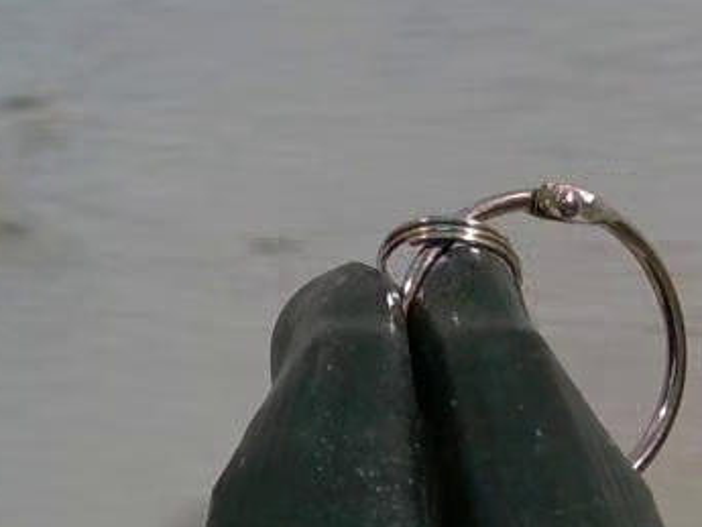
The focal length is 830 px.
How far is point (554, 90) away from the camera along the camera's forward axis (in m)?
0.14

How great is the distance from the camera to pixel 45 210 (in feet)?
0.54

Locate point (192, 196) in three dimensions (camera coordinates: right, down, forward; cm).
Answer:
(-3.1, -1.3, 15.8)

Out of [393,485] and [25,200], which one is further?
[25,200]

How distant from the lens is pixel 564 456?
63 mm

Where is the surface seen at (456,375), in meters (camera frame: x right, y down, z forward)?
(0.009, 0.010, 0.071)

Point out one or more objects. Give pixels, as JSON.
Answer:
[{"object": "metal key ring", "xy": [589, 296]}]

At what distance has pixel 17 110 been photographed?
0.511 ft

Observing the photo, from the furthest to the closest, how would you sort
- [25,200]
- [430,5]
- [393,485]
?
[25,200] > [430,5] > [393,485]

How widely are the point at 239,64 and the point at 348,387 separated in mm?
91

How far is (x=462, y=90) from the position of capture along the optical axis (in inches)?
5.41

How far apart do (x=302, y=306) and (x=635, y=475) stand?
0.04m

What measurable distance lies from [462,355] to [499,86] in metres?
0.07

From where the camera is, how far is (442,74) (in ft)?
0.45

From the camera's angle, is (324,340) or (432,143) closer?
(324,340)

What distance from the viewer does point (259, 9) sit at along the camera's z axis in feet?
0.46

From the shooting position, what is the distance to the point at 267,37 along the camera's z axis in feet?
0.46

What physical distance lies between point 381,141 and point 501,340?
76 millimetres
